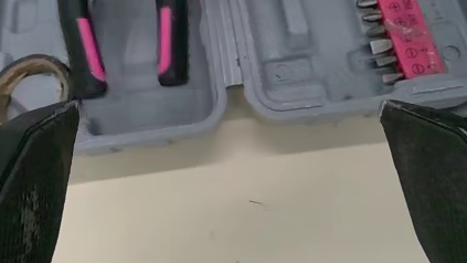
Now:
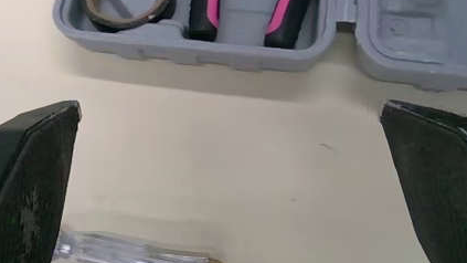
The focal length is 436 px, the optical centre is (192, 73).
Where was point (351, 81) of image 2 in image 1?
[253, 133]
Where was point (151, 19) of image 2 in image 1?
hidden
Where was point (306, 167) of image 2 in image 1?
[232, 225]
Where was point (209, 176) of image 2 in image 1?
[147, 258]
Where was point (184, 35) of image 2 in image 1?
[94, 129]
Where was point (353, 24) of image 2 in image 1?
[241, 86]
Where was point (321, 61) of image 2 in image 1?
[223, 121]
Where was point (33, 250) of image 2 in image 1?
on the gripper
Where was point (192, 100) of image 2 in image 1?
[116, 188]
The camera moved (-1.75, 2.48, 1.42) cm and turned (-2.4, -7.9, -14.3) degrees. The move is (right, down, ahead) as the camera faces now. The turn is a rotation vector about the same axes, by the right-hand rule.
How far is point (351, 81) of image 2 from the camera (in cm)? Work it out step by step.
In image 1: (253, 133)
Lens distortion: small
With the camera's turn undone = (253, 133) rotated by (2.4, 7.9, 14.3) degrees = (300, 137)
Parallax in y = 137 - 81 = 56 px
Pixels from centre = 137 - 73 = 64 px
Depth = (focal length * move down - pixels from centre * move ahead) / parallax = (436 * 2.48 - 64 * 1.42) / 56 = (1081.28 - 90.88) / 56 = 990.4 / 56 = 17.7 cm
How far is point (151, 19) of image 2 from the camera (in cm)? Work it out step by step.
In image 1: hidden, so can't triangulate
Depth by eye ~ 18.9 cm
